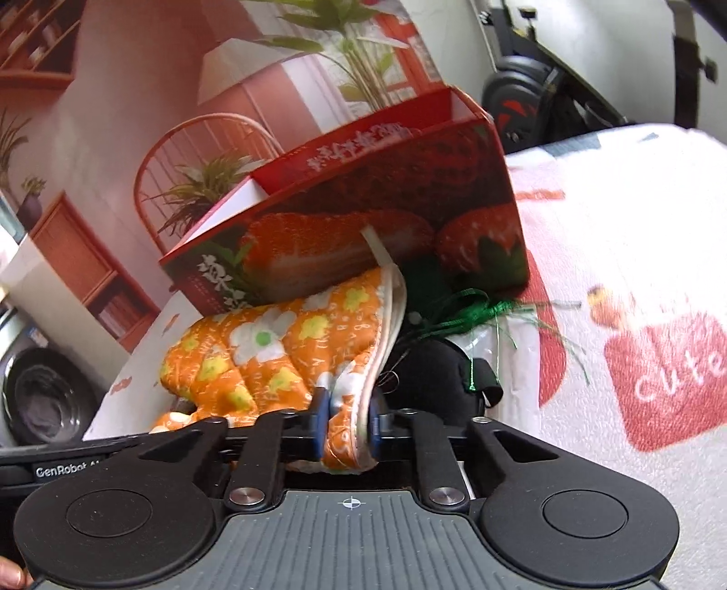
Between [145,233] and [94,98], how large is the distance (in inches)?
17.36

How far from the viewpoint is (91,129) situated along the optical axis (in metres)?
0.612

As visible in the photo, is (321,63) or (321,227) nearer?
(321,227)

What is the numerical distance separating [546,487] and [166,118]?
3.193 ft

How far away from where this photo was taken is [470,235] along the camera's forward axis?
0.721 feet

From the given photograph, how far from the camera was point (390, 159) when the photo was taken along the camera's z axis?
0.640 feet

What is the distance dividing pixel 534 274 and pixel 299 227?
0.615ft

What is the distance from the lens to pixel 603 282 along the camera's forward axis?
0.198m

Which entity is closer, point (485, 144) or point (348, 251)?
point (485, 144)

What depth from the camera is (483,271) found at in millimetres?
236

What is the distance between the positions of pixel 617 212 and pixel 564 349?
17.8 cm

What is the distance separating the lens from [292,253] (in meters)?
0.262

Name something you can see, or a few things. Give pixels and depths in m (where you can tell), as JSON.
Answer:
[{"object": "cloth", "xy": [636, 236]}, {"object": "mitt", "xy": [255, 354]}, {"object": "green ribbon", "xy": [468, 309], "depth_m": 0.215}, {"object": "box", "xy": [361, 222], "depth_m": 0.231}]

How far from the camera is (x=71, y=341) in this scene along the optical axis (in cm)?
115.9

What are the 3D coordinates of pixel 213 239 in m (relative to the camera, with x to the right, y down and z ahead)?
(-0.114, -0.066, 0.269)

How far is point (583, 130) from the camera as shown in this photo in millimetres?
713

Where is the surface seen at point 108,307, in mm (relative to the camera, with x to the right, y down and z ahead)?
(-744, -32, 872)
